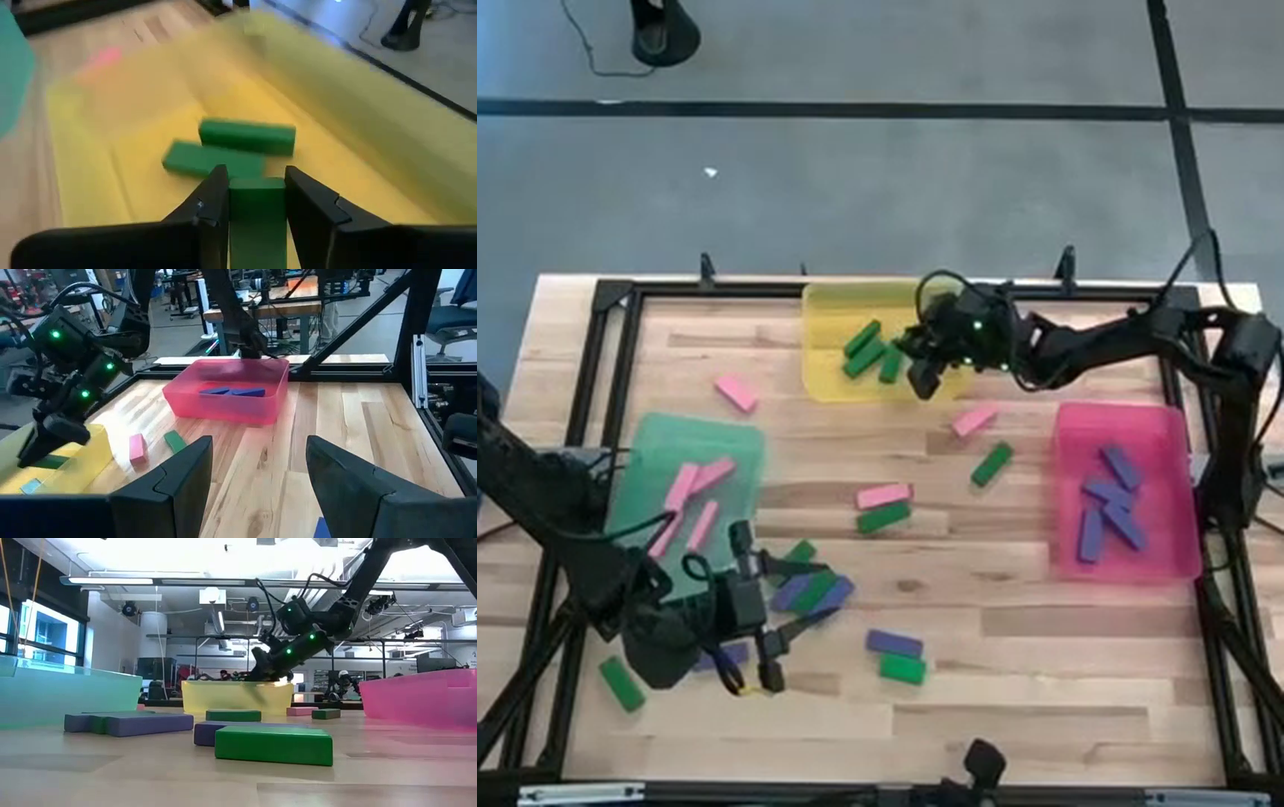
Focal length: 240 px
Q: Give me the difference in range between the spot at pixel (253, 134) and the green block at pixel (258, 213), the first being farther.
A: Around 8.7cm.
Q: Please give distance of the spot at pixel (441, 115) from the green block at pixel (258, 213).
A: Around 12.5cm.
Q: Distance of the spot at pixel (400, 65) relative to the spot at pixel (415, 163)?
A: Around 185.7cm.
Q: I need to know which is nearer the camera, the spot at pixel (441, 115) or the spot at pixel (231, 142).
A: The spot at pixel (441, 115).
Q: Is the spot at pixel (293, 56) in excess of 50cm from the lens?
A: No.
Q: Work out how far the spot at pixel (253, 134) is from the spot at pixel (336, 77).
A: Around 8.1cm.
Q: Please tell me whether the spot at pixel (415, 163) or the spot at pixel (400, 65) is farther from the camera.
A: The spot at pixel (400, 65).
